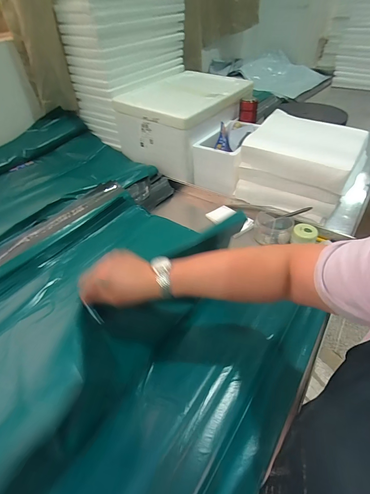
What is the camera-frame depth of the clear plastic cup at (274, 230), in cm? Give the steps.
Edges: (253, 228), (293, 228)
Physical size across the line of sight ≈ 10.7 cm
Size in pixels = 293 − 253 = 40 px
Focal length ≈ 260 px
Depth = focal length × physical size ÷ size in pixels = 260 × 10.7 ÷ 40 = 69.5 cm
